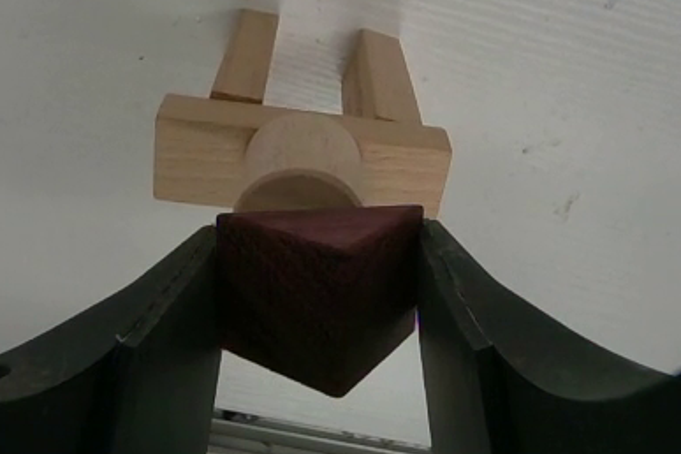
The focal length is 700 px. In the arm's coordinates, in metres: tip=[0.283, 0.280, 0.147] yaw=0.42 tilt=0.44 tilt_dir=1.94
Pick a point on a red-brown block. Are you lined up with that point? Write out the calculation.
Red-brown block: at (317, 292)
Spot straight below the gripper: (322, 237)
Offset right in the picture ≈ -0.001 m
Offset up in the picture ≈ 0.005 m (as if seen from straight overhead; perspective puts the point's pixel below the landing spot)
Picture right, in the arm's axes = (cos(yaw), sin(yaw)) = (cos(0.42), sin(0.42)) = (0.913, 0.408)
Picture up, in the arm's axes = (-sin(yaw), cos(yaw)) = (-0.408, 0.913)
Move = offset right × picture right + offset up × picture up = -0.001 × (0.913, 0.408) + 0.005 × (-0.408, 0.913) = (-0.003, 0.004) m
New position = tip + move = (0.283, 0.280) + (-0.003, 0.004) = (0.280, 0.284) m
Length of the move = √((-0.003)² + 0.004²) = 0.005 m
Lined up (within 0.02 m)? 0.005 < 0.02, so yes
